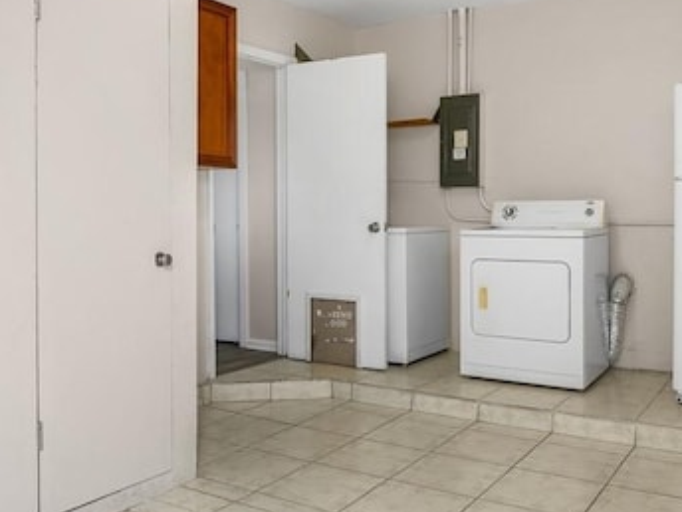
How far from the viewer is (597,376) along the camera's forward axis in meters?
4.32

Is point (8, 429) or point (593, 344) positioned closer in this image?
point (8, 429)

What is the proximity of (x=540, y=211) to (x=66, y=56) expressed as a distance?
10.2ft

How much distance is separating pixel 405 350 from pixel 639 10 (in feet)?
8.68

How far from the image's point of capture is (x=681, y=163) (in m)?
3.63

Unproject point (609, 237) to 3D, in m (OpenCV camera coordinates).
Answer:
(1.74, -0.13, 4.55)

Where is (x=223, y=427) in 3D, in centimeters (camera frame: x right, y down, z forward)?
(-62, 90, 381)

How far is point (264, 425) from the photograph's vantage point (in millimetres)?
3843

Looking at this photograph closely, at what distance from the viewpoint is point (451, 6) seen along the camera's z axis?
4917mm

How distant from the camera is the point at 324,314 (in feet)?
16.0

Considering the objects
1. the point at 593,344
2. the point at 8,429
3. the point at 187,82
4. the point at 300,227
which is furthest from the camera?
the point at 300,227

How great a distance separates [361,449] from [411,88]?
113 inches

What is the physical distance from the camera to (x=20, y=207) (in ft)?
7.73

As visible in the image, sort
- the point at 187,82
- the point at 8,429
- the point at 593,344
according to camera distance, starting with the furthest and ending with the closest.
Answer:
the point at 593,344, the point at 187,82, the point at 8,429

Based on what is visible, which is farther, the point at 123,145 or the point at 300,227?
the point at 300,227

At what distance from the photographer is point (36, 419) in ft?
8.06

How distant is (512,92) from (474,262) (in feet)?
4.52

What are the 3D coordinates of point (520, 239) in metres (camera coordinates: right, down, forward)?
(1.05, -0.10, 4.10)

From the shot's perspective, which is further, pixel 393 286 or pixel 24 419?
pixel 393 286

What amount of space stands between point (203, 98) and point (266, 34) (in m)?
1.57

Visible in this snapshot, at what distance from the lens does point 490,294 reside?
422cm

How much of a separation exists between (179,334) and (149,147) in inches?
30.7

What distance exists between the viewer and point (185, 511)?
2.77 meters
